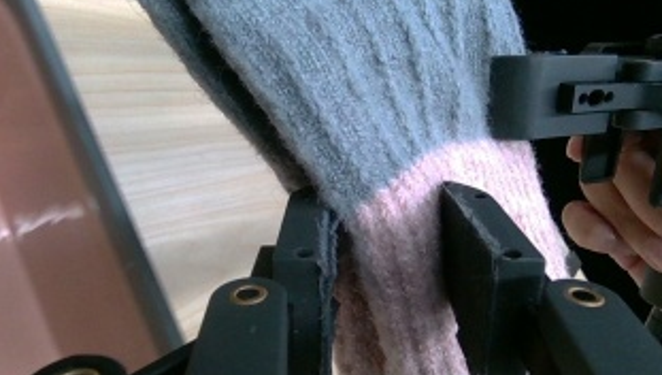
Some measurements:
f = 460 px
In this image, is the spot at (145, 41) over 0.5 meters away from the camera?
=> Nope.
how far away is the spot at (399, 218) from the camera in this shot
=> Somewhere near 8.4 centimeters.
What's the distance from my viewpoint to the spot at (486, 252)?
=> Somewhere near 6.7 centimeters.
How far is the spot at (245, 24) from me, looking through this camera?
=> Estimated at 8.1 centimeters.
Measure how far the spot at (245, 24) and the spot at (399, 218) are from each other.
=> I get 4.3 centimeters.
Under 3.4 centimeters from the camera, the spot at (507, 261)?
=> Nope.
